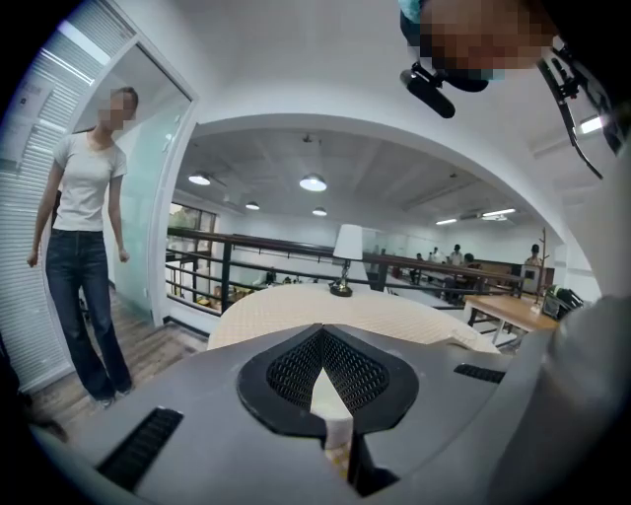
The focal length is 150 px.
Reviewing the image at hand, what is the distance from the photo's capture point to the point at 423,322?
50.8 centimetres

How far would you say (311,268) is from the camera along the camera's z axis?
616.5 centimetres

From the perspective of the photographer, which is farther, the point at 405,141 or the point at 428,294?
the point at 428,294

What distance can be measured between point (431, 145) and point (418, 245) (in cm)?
503.4

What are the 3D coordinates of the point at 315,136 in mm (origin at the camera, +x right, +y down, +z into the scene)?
(-95, -2300, 2537)

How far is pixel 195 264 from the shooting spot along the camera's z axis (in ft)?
14.391

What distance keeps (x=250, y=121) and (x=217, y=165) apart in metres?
3.490

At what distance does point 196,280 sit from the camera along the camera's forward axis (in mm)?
4718

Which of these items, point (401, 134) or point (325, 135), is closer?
point (401, 134)

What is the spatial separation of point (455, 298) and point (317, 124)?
415.9 centimetres

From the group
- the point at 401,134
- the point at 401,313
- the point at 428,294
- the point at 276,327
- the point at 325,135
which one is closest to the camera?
the point at 276,327

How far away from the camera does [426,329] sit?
443 millimetres

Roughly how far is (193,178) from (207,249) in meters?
3.592

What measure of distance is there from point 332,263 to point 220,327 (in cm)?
598.6

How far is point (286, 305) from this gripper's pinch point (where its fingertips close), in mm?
487

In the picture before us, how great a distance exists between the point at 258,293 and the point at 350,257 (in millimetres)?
459

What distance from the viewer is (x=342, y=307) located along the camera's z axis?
609mm

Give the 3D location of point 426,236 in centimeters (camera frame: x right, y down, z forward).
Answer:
(421.3, -59.5, 511.9)

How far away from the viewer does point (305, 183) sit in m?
2.602

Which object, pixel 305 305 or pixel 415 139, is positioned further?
pixel 415 139

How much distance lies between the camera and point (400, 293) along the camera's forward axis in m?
4.333

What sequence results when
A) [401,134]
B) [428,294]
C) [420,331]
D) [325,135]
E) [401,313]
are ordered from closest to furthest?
[420,331]
[401,313]
[401,134]
[325,135]
[428,294]

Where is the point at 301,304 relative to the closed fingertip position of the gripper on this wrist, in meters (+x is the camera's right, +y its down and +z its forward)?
(-0.083, 0.162, 0.470)

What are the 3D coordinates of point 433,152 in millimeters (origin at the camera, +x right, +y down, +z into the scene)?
(1136, -992, 1102)

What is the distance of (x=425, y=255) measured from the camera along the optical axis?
16.694 feet

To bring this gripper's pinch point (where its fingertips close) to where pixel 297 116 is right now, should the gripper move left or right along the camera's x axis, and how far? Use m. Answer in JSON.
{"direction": "left", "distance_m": 0.205}

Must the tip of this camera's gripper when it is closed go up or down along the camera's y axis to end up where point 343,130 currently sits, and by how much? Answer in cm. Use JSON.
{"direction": "up", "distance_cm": 117.7}
